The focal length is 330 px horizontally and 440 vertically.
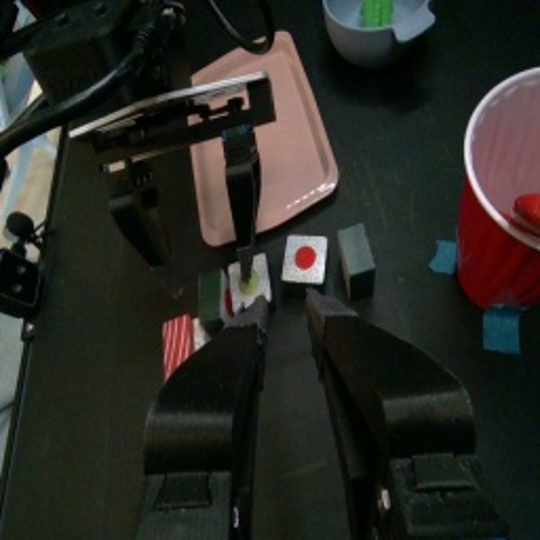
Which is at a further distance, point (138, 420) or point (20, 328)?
point (20, 328)

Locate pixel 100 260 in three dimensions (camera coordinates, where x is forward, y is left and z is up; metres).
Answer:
(0.390, 0.203, 0.007)

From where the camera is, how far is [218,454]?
0.229ft

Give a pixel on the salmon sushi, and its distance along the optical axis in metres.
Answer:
(182, 338), 0.291 metres

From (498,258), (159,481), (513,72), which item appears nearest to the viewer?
(159,481)

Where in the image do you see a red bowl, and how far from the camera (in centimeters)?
(509, 190), 26.2 centimeters

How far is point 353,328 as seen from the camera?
0.106m

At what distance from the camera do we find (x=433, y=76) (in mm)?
381

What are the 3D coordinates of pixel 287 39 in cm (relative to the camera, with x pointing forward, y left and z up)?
(45.2, -2.2, 23.6)

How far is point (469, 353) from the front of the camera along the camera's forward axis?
262mm

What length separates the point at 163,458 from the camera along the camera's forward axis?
7.0cm

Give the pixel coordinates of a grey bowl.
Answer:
(382, 26)

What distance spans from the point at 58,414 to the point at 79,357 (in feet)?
0.145

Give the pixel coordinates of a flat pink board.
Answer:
[264, 127]

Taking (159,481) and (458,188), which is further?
(458,188)

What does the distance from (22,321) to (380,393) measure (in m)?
0.441

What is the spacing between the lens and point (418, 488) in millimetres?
67

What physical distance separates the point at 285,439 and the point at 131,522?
13.7 centimetres

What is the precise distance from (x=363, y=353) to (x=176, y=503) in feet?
0.176

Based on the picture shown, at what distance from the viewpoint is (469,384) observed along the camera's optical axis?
0.829ft

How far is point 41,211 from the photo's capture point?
1.467 feet
